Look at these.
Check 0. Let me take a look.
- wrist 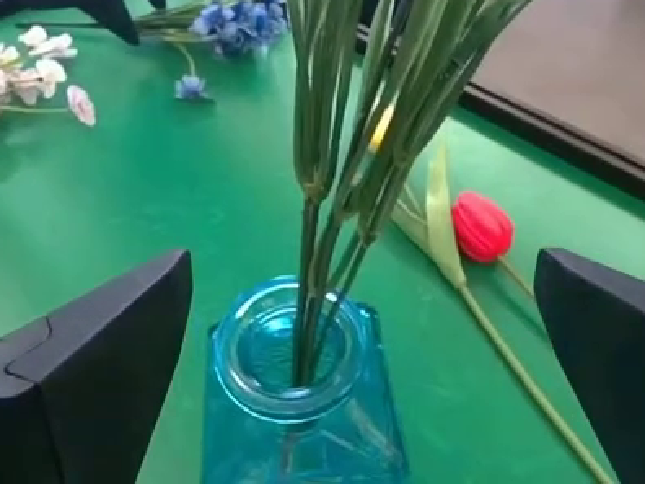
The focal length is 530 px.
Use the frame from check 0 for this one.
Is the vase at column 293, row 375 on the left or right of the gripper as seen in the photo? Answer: left
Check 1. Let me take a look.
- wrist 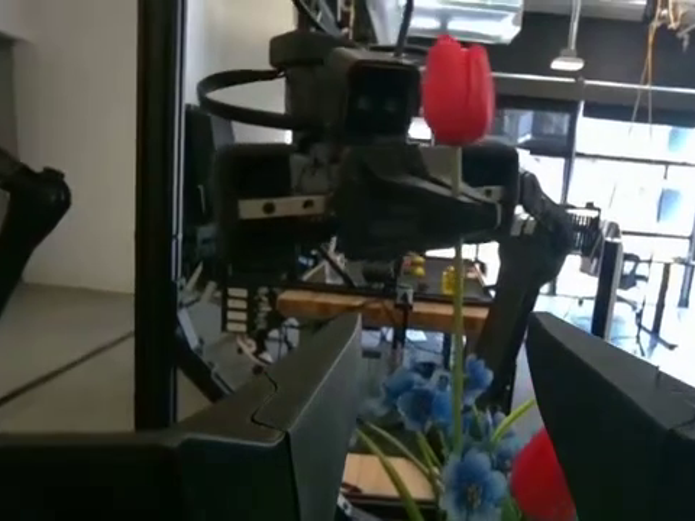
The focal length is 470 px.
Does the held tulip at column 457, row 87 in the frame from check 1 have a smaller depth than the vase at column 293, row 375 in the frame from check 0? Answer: No.
